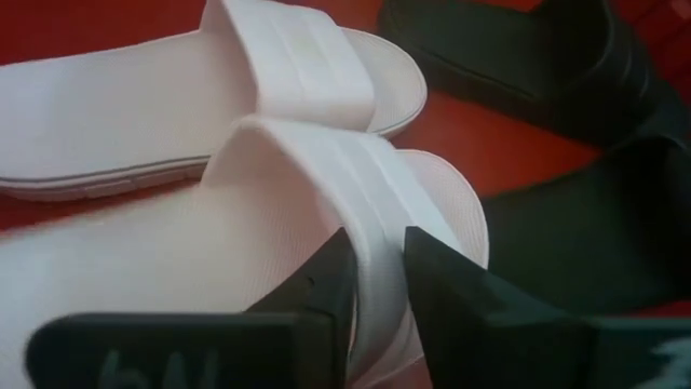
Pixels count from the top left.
If this photo were rotated 90 degrees counterclockwise, would the strap near <313, 81> end up above or below the pale slide near <119, 115>? Answer in JSON.
Answer:
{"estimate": "above"}
If you number the objects in this photo along a horizontal line so that the black slide near <551, 64> gets a smaller number than the strap near <313, 81>, do you start counting from the left or right? Answer in JSON.
Answer:
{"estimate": "right"}
Suppose I flip the picture like a mirror. Where does the pale slide near <119, 115> land relative to the black slide near <551, 64>: right or left? Answer in JSON.
Answer:
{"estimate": "right"}
Would the black slide near <551, 64> lead if the strap near <313, 81> and the black slide near <551, 64> got reeled in toward the camera together? Answer in JSON.
Answer:
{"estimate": "no"}
